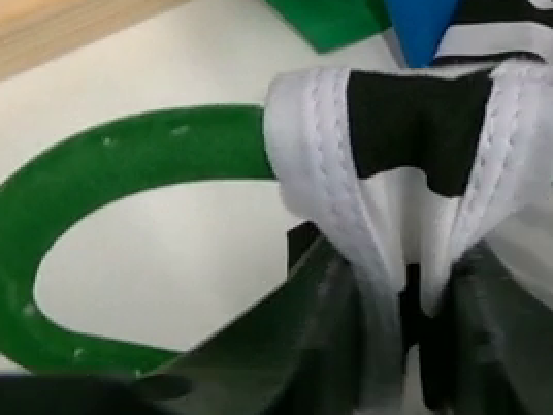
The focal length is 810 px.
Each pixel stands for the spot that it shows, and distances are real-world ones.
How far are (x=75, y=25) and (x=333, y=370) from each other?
0.382 m

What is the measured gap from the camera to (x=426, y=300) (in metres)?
0.120

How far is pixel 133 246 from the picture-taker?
16.91 inches

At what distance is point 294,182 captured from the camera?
0.115 m

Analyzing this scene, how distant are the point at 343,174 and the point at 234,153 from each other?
0.017m

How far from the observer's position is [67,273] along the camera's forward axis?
1.391ft

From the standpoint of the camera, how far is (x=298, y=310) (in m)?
0.103

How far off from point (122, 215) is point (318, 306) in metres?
0.340

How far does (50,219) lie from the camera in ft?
0.434

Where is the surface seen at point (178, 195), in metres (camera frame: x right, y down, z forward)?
(-0.050, -0.007, 0.439)

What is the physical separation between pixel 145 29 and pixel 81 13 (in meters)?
0.042

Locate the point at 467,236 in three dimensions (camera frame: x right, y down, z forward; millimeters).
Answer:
(27, 4, 114)

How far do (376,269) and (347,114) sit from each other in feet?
0.077

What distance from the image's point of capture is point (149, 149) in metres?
0.122

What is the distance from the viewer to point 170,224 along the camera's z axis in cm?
43.4

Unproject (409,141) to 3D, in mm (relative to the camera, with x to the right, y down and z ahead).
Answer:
(19, -9, 112)

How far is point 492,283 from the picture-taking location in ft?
0.357

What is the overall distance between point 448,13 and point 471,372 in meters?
0.394
